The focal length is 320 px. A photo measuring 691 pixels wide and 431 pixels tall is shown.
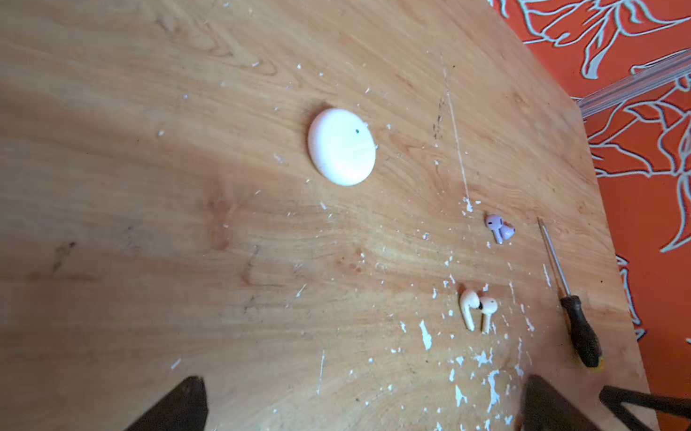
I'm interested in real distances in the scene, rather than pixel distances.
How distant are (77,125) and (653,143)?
0.969 metres

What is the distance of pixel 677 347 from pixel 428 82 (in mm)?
730

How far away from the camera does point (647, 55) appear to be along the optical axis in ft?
2.088

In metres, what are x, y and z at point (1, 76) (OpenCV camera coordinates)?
(-0.133, -0.051, 0.129)

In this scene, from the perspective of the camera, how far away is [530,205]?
0.415 meters

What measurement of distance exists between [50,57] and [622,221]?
0.945 m

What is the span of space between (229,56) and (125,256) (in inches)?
4.73

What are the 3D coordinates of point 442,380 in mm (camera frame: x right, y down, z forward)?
(74, 117, 237)

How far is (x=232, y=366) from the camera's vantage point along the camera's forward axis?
0.154 meters

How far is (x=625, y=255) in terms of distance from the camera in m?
0.679

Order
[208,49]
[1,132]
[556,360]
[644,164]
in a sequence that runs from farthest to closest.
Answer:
[644,164], [556,360], [208,49], [1,132]

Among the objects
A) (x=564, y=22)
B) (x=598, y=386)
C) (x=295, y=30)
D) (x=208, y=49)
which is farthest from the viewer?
(x=564, y=22)

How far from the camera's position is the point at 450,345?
0.252 meters

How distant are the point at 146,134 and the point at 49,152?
35 millimetres

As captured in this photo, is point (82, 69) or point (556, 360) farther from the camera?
point (556, 360)

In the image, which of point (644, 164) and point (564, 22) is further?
point (644, 164)

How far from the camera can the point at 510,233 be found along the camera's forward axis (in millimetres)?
336

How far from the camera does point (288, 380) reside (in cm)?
16.8

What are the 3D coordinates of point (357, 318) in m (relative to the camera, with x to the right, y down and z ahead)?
(0.008, 0.062, 0.204)

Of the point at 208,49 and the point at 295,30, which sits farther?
the point at 295,30

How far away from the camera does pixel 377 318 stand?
21.4cm

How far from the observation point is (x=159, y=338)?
5.50 inches

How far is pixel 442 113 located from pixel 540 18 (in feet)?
1.412
